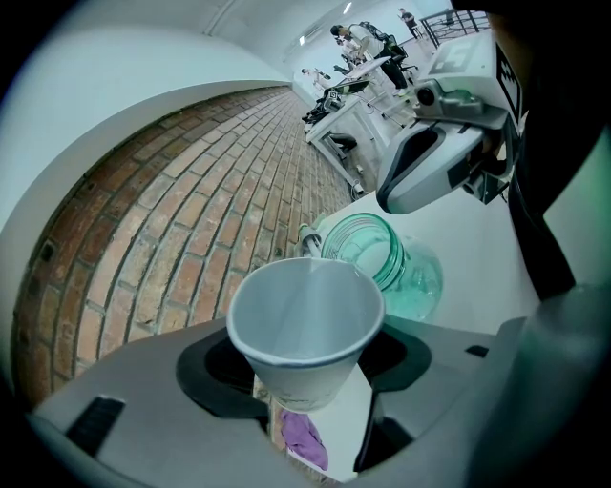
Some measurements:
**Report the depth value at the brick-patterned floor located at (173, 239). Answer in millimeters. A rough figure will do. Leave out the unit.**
272

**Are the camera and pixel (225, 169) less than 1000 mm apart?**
yes

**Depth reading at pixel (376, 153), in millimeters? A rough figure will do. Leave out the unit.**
1555

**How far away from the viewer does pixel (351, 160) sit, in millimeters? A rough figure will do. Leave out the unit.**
1859

